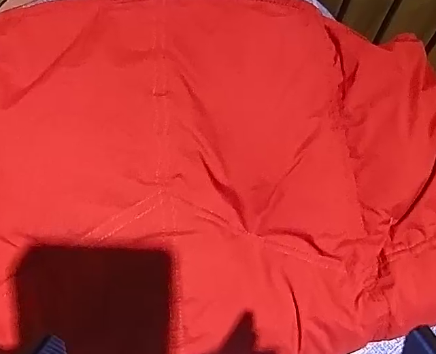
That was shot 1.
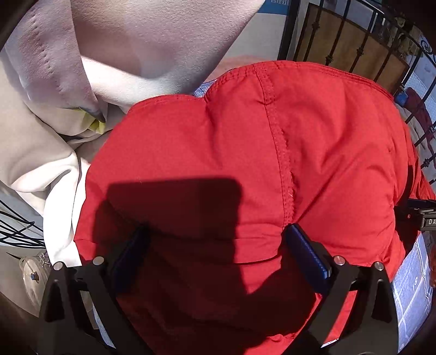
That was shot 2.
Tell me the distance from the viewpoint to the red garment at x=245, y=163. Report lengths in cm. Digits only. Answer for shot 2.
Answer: 10.4
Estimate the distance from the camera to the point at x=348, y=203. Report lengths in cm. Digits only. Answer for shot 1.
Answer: 27.8
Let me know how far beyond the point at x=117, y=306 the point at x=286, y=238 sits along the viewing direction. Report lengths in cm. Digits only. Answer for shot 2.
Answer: 6.6
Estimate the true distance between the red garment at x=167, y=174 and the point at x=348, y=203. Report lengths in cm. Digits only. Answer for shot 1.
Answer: 12.4
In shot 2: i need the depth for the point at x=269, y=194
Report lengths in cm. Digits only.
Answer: 10.4
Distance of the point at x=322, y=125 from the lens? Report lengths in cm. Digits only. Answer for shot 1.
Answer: 28.9
